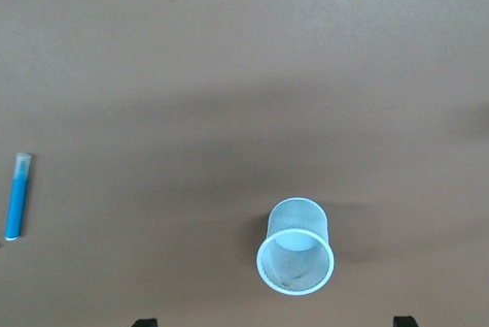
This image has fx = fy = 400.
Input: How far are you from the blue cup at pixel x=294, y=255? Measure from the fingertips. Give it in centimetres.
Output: 38.8 centimetres
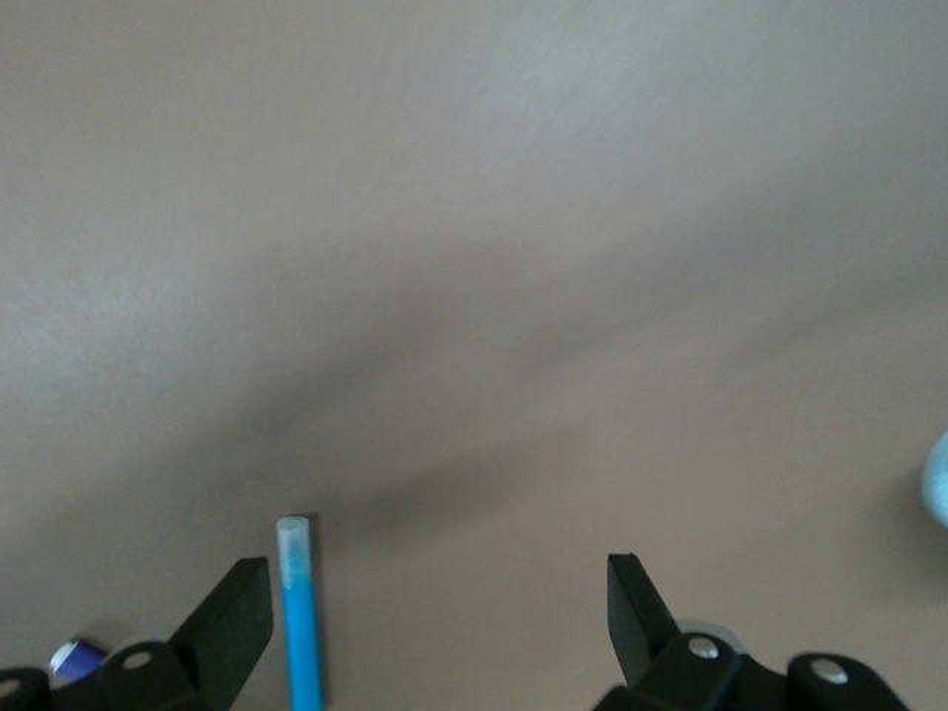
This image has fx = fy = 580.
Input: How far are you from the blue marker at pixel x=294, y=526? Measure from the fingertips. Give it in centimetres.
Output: 16.6 centimetres
